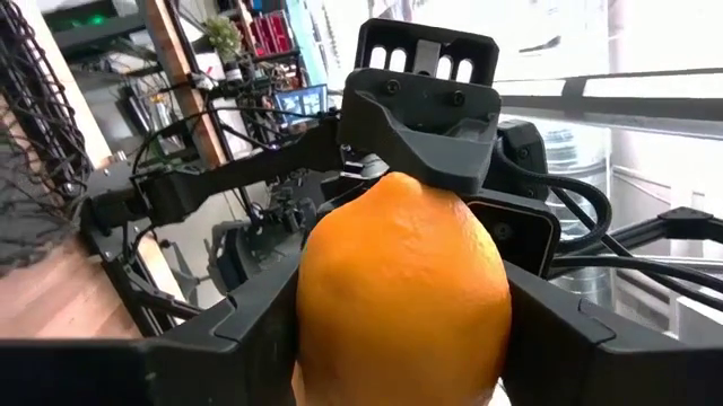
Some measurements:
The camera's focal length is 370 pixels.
Quick check: how far is the surface at column 353, row 291 from the surface at column 599, row 156? -> Around 2.66 m.
Guess how far the surface at column 599, row 156 is from the lens. -> 2.27 m from the camera.
Note to self: check how much farther the surface at column 206, row 158 is from the camera than the surface at column 680, row 98. -> Close to 0.36 m.
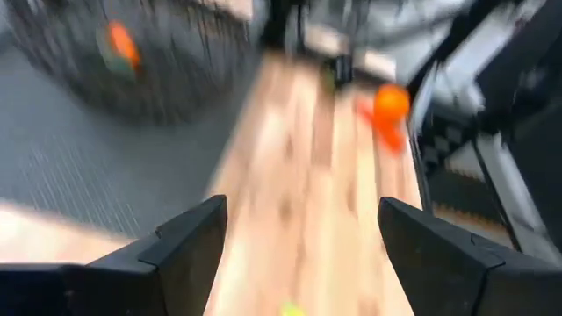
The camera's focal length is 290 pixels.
Quick check: how far is the surface at column 322, row 241 from the surface at column 427, row 265? -> Around 0.34 m.
Guess how far the surface at column 427, row 265 is from the lens. -> 0.08 m from the camera.
Note to self: check how much farther the surface at column 93, row 36 is from the camera than the surface at column 165, row 283. -> Close to 0.41 m.
